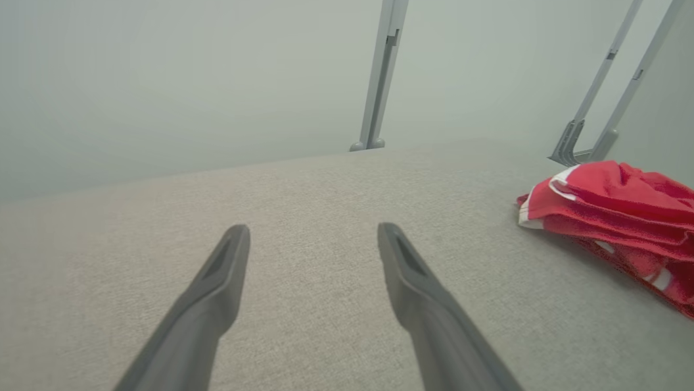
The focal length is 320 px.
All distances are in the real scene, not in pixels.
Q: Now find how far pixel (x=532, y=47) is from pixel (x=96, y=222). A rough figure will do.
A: distance from pixel (x=96, y=222) to pixel (x=532, y=47) is roughly 116 centimetres
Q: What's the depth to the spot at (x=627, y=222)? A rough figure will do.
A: The picture puts the spot at (x=627, y=222) at a depth of 29 centimetres.
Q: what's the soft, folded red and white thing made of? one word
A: fabric
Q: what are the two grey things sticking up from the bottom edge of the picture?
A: the gripper's fingers
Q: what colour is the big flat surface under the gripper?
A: greyish beige
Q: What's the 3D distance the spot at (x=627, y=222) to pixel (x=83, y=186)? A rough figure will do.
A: From the spot at (x=627, y=222) to pixel (x=83, y=186) it is 80 centimetres.
